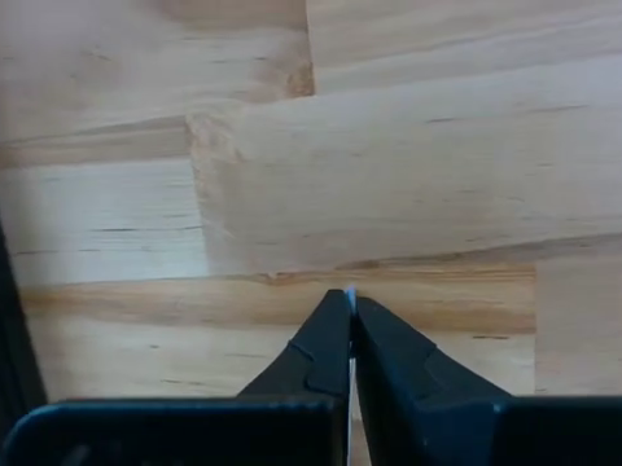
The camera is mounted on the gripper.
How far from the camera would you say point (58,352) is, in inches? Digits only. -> 4.7
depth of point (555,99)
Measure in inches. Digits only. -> 3.0
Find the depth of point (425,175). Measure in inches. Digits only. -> 3.3
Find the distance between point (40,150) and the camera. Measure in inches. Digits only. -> 4.1
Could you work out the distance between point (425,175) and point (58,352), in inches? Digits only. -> 4.4
